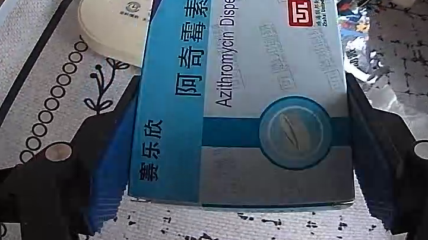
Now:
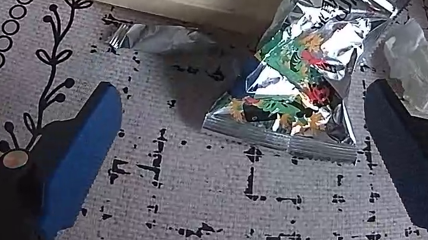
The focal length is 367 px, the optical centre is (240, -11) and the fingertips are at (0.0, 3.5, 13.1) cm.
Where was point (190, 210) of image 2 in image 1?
[195, 223]
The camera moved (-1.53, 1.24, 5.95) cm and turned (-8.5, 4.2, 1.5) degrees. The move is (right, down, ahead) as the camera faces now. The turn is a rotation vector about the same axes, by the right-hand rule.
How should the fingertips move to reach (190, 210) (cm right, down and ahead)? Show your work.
Same point in image 1: (195, 223)
Lens distortion: too large to triangulate
Depth ≈ 14.0 cm
Right of the camera ≈ -2.2 cm
Down from the camera ≈ 9.9 cm
Offset = (right, down, depth) - fingertips = (-2.2, 9.9, 14.0) - (0.0, 3.5, 13.1) = (-2.2, 6.4, 0.9) cm
Is that point where the fingertips would close? no
